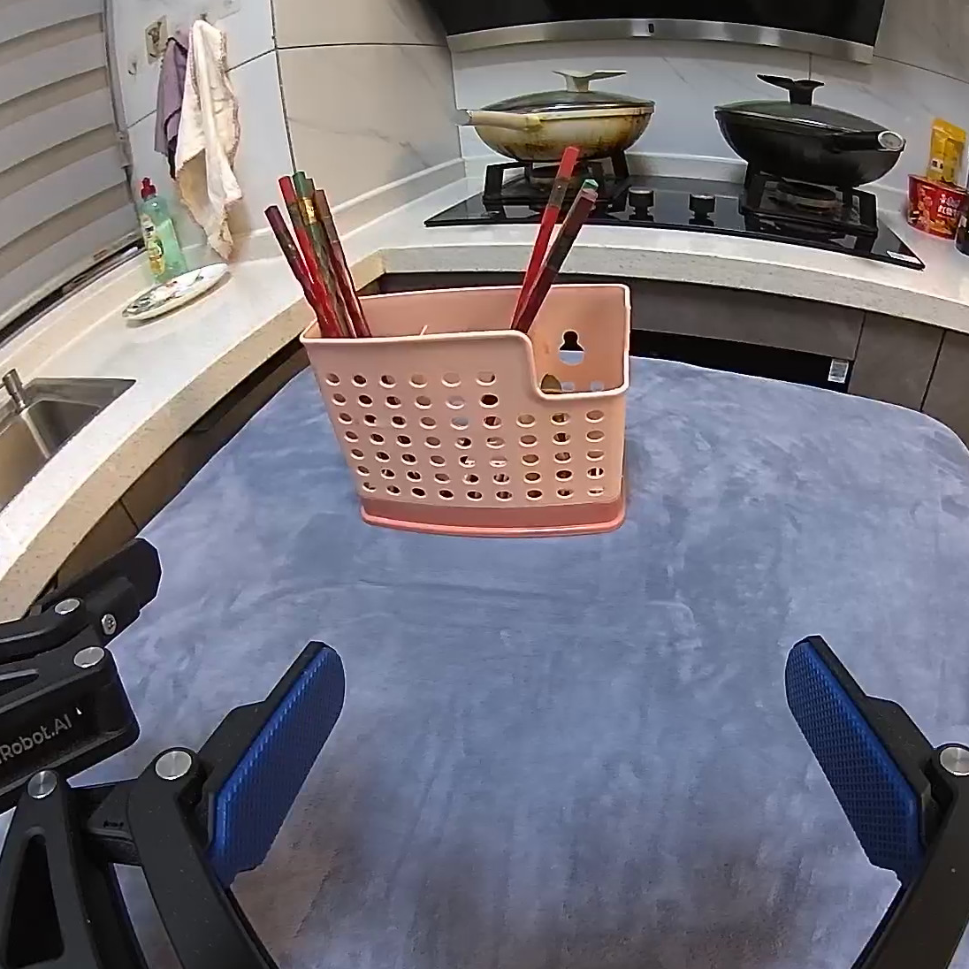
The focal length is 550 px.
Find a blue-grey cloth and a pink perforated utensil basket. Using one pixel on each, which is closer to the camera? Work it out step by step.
Blue-grey cloth: at (564, 824), depth ≈ 22.3 cm
Pink perforated utensil basket: at (452, 438), depth ≈ 31.2 cm
Comparison: 22.3 < 31.2
Closer: blue-grey cloth
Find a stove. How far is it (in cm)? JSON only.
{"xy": [781, 209], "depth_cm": 75.9}
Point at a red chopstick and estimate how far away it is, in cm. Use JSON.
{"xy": [569, 154], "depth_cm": 27.1}
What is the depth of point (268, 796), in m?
0.074
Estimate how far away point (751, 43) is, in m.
0.789
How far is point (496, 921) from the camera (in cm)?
18.7
